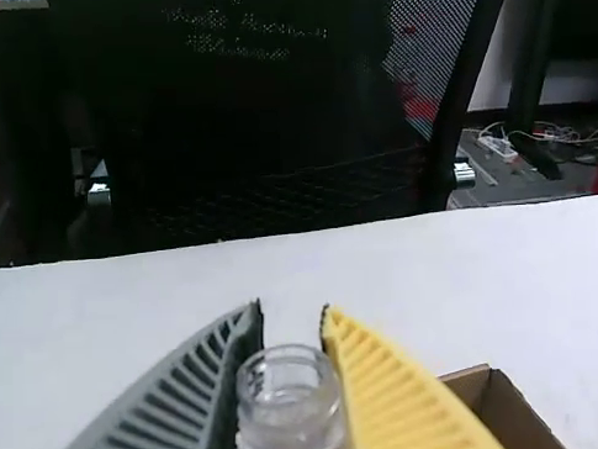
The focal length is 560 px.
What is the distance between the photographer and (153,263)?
453 millimetres

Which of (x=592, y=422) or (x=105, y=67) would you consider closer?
(x=592, y=422)

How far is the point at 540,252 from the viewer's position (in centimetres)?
44.3

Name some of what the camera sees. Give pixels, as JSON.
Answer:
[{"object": "clear capless bottle", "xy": [286, 410]}, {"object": "black mesh chair", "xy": [279, 62]}]

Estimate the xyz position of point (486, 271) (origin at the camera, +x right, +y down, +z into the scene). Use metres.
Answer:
(0.145, 0.037, 0.428)

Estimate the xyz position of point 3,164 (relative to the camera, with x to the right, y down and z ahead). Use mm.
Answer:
(-797, -162, 1529)

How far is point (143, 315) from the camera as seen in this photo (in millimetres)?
403

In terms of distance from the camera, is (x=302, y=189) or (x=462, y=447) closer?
(x=462, y=447)

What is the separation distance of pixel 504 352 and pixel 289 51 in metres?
0.36

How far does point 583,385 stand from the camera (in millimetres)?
334

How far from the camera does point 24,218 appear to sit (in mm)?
1583

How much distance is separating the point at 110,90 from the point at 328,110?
236 millimetres

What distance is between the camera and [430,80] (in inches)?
25.11

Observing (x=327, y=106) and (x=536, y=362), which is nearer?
(x=536, y=362)

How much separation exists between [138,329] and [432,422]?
330mm

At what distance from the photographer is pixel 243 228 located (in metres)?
0.72

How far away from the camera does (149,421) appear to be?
9.0 cm

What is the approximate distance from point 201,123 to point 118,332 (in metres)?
0.30
